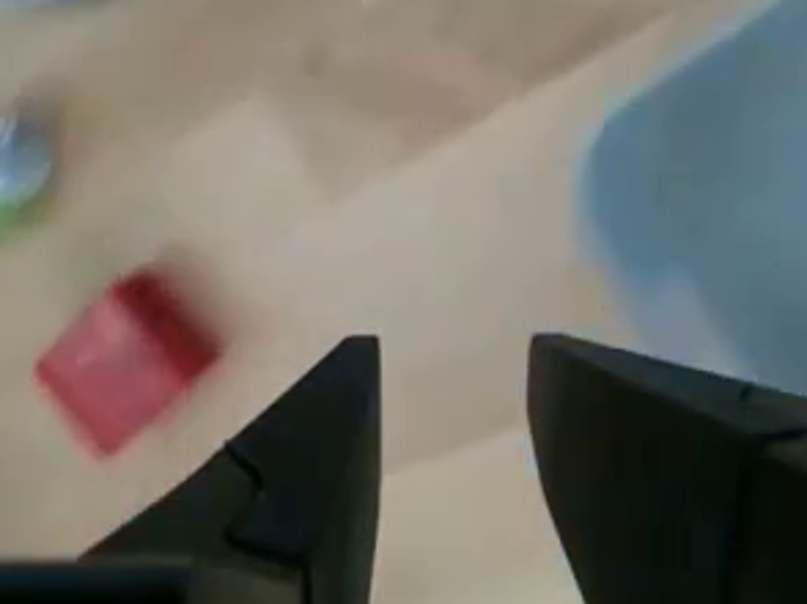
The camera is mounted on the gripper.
[INFO] camera range to the red plug-in charger block near (130, 355) (m): 0.313
[INFO] the red plug-in charger block near (130, 355) width across (m): 0.058
